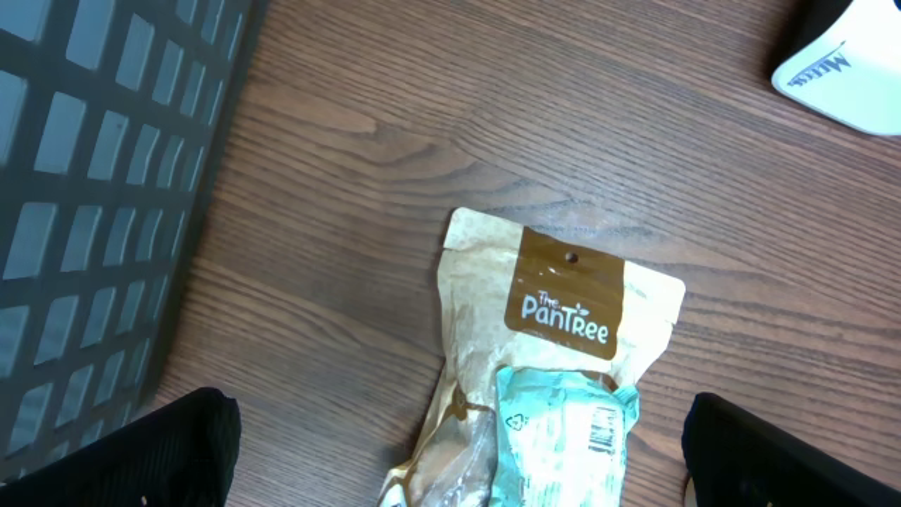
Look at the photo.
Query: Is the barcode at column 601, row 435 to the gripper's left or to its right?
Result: right
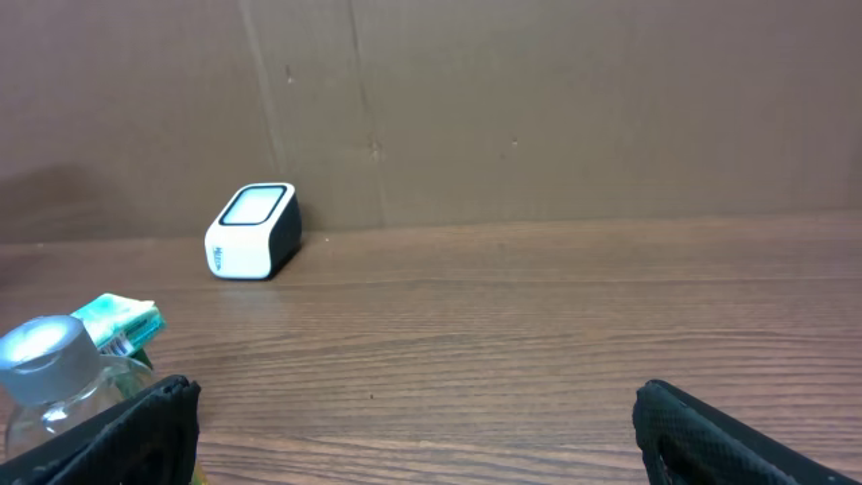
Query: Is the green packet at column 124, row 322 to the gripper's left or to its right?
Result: left
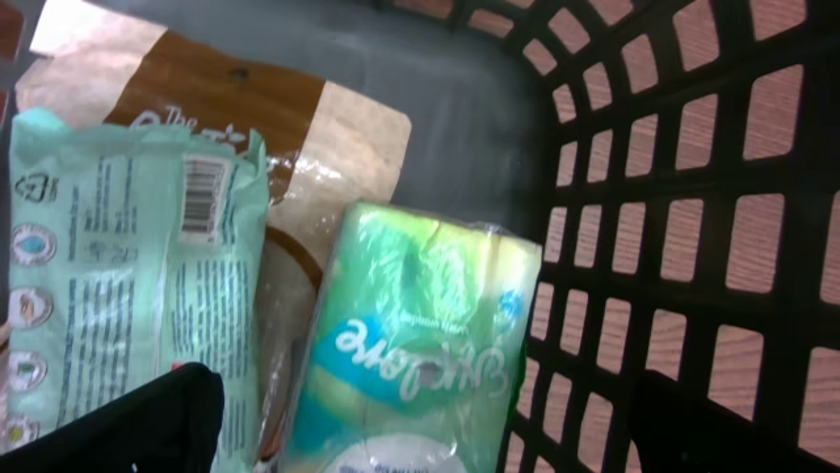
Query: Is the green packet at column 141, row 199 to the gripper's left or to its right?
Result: left
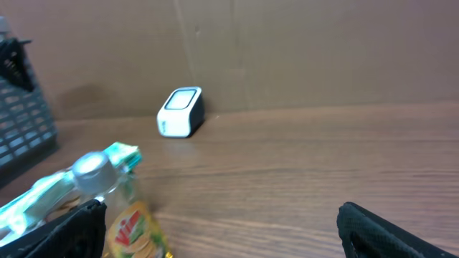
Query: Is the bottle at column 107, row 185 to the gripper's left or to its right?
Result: left
